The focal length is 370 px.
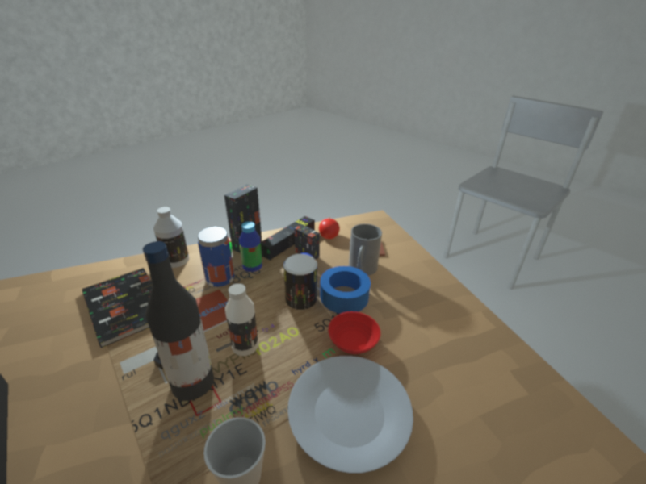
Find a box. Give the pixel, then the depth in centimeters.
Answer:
[242,212], 96.0 centimeters

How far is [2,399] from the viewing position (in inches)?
19.60

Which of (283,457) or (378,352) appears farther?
(378,352)

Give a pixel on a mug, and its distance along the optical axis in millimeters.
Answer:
(365, 248), 895 millimeters

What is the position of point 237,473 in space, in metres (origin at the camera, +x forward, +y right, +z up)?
(0.545, -0.128, -0.343)

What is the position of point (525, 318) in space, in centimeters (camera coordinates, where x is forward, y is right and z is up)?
(176.2, 97.0, -36.6)

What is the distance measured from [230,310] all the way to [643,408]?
1.625m

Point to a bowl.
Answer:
[354, 332]

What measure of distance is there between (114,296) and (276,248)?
39.8cm

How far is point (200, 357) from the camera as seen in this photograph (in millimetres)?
611

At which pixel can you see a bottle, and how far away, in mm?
[241, 321], 675 mm

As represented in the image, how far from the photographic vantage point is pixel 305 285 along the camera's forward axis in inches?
31.20

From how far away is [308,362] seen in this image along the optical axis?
0.716 meters

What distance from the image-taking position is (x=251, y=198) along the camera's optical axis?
3.183 feet

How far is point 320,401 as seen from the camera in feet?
2.110

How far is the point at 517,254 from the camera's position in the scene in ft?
7.232

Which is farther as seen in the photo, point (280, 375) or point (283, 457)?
point (280, 375)

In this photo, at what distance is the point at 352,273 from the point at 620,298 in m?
1.790

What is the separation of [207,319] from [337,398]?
1.112 ft

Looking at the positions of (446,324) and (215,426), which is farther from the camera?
(446,324)

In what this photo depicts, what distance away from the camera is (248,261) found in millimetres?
929
